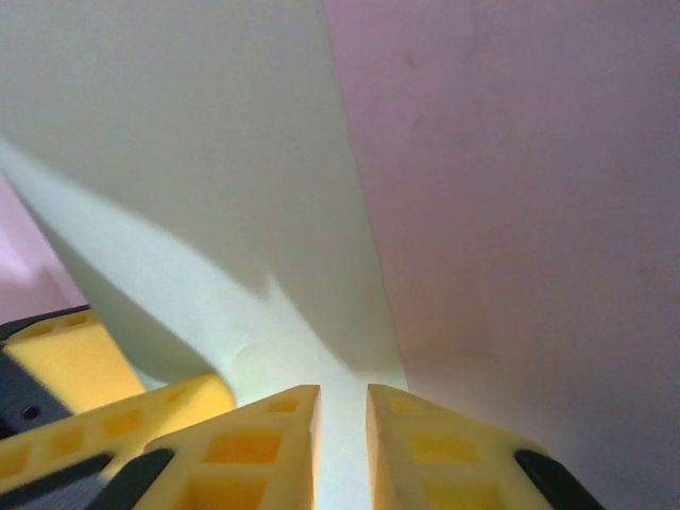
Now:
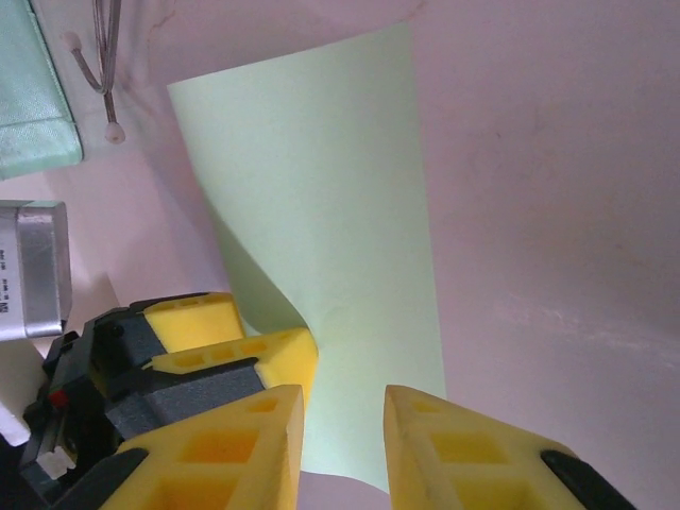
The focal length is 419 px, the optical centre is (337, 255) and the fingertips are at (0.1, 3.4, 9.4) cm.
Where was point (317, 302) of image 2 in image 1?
[222, 339]
